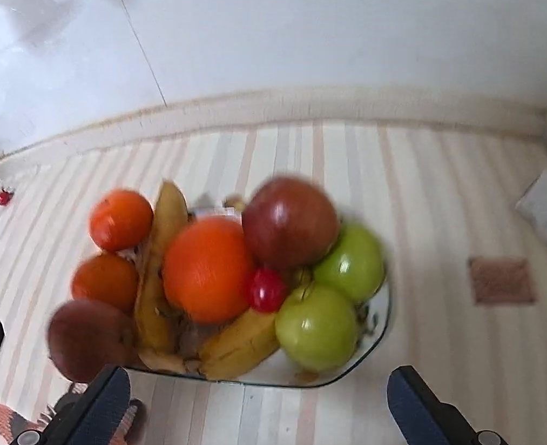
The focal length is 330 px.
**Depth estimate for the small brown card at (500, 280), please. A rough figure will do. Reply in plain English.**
The small brown card at (500, 280) lies at roughly 26 centimetres from the camera.

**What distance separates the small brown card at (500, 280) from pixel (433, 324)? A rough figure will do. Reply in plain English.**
From the small brown card at (500, 280) to pixel (433, 324) it is 9 centimetres.

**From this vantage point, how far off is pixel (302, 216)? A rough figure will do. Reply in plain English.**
Relative to the camera, pixel (302, 216) sits at a depth of 20 centimetres.

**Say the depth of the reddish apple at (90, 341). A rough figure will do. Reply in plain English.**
The reddish apple at (90, 341) has a depth from the camera of 19 centimetres.

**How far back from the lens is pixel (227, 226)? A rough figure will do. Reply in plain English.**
Along the camera's viewing axis, pixel (227, 226) is 24 centimetres out.

